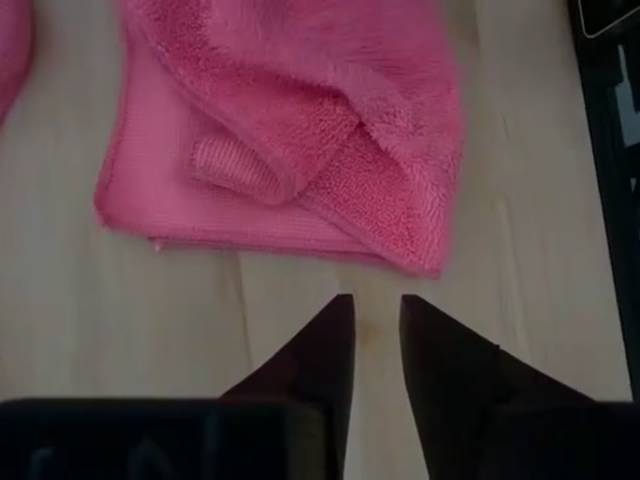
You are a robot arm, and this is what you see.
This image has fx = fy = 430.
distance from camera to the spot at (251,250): 0.200 metres
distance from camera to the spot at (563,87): 0.229 metres
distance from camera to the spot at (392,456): 0.201 metres
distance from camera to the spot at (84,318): 0.190 metres
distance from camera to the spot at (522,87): 0.225 metres
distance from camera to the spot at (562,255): 0.220 metres
